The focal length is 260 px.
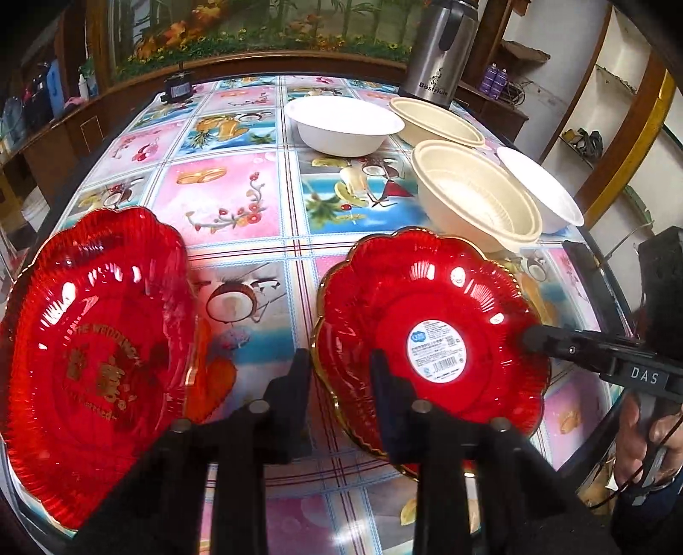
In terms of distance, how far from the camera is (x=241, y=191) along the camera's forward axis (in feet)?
0.700

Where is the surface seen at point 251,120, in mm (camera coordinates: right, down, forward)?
(-126, -235, 299)

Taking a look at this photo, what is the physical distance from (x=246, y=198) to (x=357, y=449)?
20.7 cm

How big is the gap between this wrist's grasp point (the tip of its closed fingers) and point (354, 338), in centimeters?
1.7

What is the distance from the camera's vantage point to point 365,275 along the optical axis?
0.526 feet

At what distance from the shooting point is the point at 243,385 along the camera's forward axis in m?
0.131

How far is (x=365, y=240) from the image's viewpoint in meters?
0.157

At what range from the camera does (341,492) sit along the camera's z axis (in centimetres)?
10.4

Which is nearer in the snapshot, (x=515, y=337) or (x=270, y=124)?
(x=515, y=337)

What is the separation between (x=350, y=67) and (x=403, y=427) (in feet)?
4.535

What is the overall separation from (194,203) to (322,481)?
231 millimetres

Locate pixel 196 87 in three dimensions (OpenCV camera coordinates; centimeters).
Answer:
(-32.2, -44.8, 38.9)

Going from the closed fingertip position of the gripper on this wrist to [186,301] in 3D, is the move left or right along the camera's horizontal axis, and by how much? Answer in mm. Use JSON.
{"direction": "left", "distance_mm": 71}

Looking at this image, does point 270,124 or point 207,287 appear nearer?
point 207,287

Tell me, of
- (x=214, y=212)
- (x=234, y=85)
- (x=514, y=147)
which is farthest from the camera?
(x=514, y=147)

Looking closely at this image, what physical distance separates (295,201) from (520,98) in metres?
1.849

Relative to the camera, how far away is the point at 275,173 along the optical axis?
0.232 metres

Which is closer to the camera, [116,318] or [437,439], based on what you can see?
[437,439]

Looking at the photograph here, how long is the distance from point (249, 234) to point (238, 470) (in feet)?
0.556

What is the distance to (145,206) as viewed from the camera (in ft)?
0.625

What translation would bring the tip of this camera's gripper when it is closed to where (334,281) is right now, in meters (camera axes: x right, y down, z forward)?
(-0.003, -0.038, 0.011)

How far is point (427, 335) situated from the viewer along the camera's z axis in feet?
0.528

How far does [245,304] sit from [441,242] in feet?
0.455

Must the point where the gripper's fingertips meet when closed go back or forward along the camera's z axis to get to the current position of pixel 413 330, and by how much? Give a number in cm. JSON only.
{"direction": "forward", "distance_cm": 3.1}

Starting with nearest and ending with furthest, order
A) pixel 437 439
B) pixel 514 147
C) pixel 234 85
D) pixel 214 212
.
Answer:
1. pixel 437 439
2. pixel 214 212
3. pixel 234 85
4. pixel 514 147

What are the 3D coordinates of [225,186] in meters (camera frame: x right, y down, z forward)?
(-0.108, -0.095, 0.215)

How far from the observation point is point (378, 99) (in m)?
0.422
